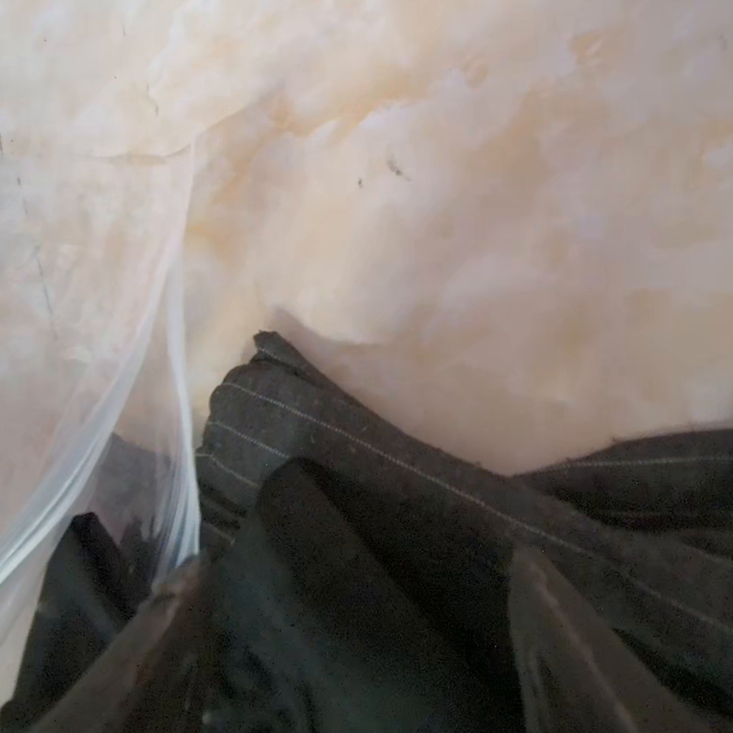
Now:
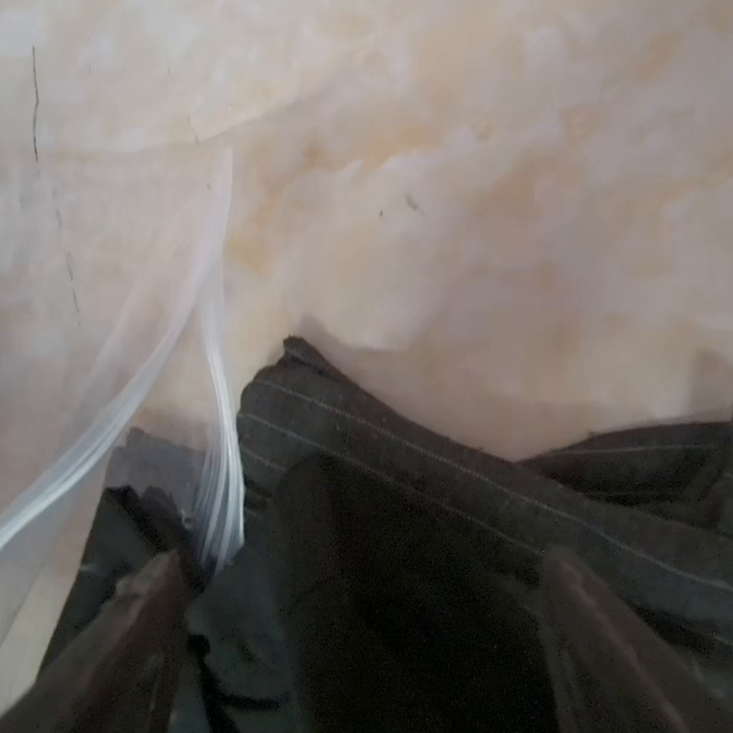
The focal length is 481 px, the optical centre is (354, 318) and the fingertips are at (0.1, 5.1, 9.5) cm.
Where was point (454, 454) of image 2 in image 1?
[445, 471]
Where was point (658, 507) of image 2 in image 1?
[699, 535]
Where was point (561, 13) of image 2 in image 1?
out of view
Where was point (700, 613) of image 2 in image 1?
out of view
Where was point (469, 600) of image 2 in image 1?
[465, 646]
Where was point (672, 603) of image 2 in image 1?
[716, 665]
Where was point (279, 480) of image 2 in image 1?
[254, 497]
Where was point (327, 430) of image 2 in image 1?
[300, 441]
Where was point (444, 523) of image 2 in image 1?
[438, 553]
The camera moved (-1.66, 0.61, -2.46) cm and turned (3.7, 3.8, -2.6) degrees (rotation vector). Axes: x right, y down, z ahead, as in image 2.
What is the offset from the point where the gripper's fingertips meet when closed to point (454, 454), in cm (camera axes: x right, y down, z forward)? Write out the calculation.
Match in image 1: (445, 471)
Lens distortion: small
Corrected for the turn = (445, 471) rotated by (-3.7, -3.8, 2.6) degrees = (406, 508)
Parallax in y = 508 - 454 = 54 px
Pixels from centre = 508 - 318 = 190 px
Depth = (focal length · move down - pixels from centre · move ahead) / parallax = (481 · 0.61 - 190 · (-2.46)) / 54 = (293.41 - (-467.4)) / 54 = 760.81 / 54 = 14.1 cm
Right of the camera ≈ 2.9 cm
Down from the camera ≈ 3.7 cm
From the fingertips = (right, down, depth) - fingertips = (2.9, 3.7, 14.1) - (0.1, 5.1, 9.5) = (2.8, -1.4, 4.6) cm
Between the fingers? no
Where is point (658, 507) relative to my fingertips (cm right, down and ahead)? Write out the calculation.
Match in image 1: (699, 535)
Lens distortion: small
Corrected for the turn = (699, 535) rotated by (-3.7, -3.8, 2.6) degrees = (652, 578)
Parallax in y = 578 - 507 = 71 px
Pixels from centre = 578 - 318 = 260 px
Depth = (focal length · move down - pixels from centre · move ahead) / parallax = (481 · 0.61 - 260 · (-2.46)) / 71 = (293.41 - (-639.6)) / 71 = 933.01 / 71 = 13.1 cm
Right of the camera ≈ 8.3 cm
Down from the camera ≈ 4.8 cm
From the fingertips = (right, down, depth) - fingertips = (8.3, 4.8, 13.1) - (0.1, 5.1, 9.5) = (8.2, -0.3, 3.6) cm
Between the fingers? no
